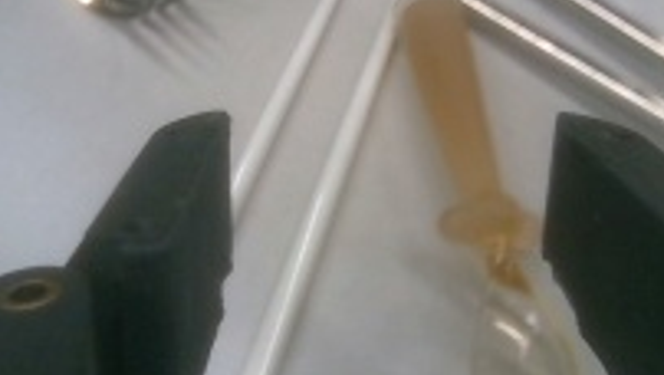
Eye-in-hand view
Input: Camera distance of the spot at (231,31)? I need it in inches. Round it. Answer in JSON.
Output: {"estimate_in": 9}
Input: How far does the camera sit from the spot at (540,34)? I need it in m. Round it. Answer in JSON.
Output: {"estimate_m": 0.21}
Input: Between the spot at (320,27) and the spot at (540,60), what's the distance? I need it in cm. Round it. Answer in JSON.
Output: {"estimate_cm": 7}
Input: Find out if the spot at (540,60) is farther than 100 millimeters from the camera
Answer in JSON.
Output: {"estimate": true}
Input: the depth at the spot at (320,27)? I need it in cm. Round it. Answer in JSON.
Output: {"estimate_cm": 22}
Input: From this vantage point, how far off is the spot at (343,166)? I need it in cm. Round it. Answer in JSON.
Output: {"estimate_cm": 19}
